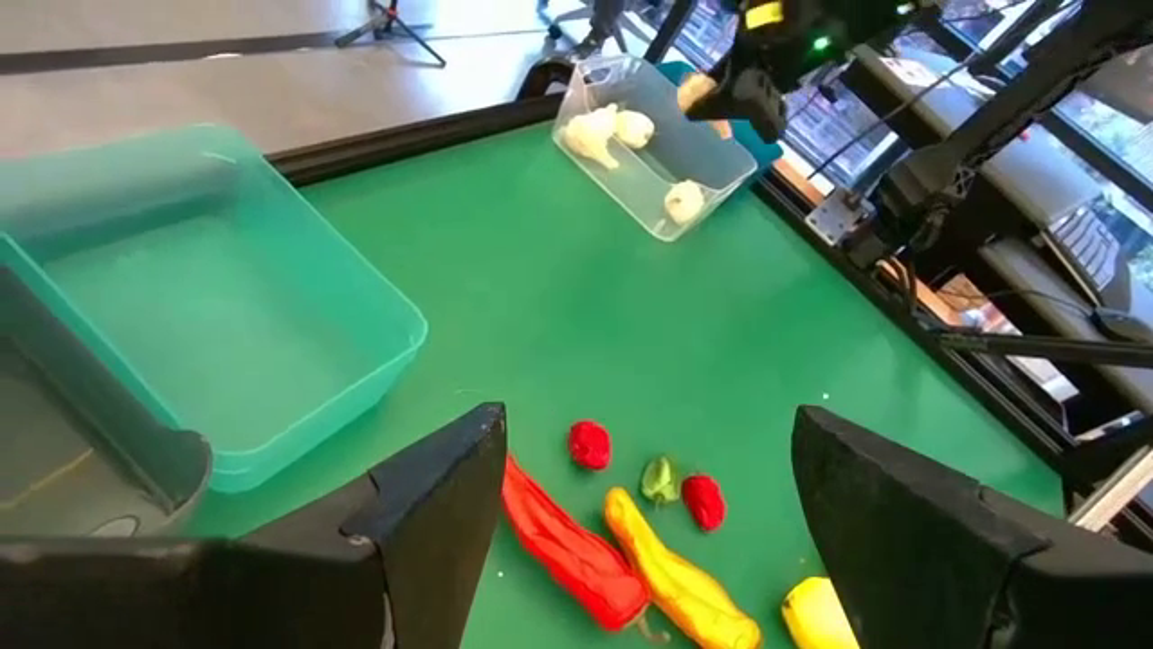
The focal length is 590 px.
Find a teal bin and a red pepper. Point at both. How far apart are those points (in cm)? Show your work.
Teal bin: at (258, 334), depth ≈ 34.2 cm
Red pepper: at (586, 566), depth ≈ 32.4 cm
Offset in the image plane ≈ 23.3 cm
Depth offset = 34.2 - 32.4 = 1.8 cm
Straight-line distance = √(offset in the image plane² + depth offset²) = √(23.3² + 1.8²) = 23.4 cm
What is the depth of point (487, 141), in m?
0.57
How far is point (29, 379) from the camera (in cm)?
27.6
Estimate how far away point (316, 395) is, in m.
0.34
